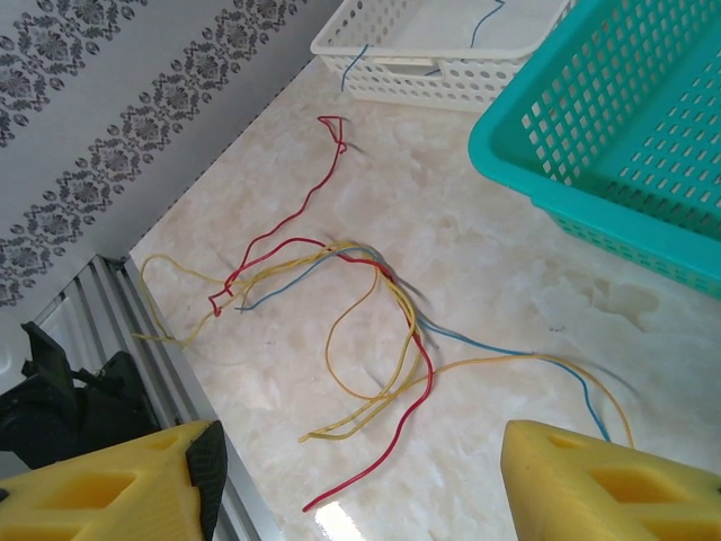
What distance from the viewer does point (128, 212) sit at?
0.641 meters

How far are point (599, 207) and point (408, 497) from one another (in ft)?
0.694

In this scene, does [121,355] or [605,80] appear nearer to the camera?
[605,80]

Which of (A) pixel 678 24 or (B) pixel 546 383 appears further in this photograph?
(A) pixel 678 24

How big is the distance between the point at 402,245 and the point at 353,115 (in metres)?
0.205

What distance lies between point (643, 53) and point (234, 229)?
0.416 metres

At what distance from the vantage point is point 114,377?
0.473 metres

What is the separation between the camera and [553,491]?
0.070 m

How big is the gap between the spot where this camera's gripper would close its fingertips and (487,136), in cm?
22.0

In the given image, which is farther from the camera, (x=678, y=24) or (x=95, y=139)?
(x=95, y=139)

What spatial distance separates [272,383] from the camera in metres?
0.384

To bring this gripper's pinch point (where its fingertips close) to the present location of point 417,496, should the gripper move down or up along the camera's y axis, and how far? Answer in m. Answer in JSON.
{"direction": "down", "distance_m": 0.109}

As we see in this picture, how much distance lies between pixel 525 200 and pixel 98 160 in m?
0.541

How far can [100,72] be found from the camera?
53.8 cm

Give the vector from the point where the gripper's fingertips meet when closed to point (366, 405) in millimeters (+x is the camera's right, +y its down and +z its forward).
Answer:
(4, 56, 220)

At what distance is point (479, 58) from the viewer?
33.9 cm

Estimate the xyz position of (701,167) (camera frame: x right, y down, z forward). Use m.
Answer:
(0.231, -0.073, 0.297)

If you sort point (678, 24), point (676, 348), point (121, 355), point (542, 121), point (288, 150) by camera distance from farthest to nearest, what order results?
point (288, 150), point (121, 355), point (678, 24), point (542, 121), point (676, 348)

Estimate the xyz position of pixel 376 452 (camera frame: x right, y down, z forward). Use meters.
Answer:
(0.011, 0.125, 0.313)

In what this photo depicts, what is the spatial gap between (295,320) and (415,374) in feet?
0.428

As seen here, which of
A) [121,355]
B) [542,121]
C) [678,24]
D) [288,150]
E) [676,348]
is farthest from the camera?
[288,150]

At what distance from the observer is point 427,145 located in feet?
1.422

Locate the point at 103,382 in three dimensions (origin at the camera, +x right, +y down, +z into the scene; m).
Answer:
(-0.262, 0.109, 0.446)

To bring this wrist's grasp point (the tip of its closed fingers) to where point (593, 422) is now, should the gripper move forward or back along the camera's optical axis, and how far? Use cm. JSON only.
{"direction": "forward", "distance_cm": 16.8}

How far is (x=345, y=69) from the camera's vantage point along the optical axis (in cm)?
46.5

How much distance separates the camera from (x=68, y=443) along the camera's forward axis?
1.155ft
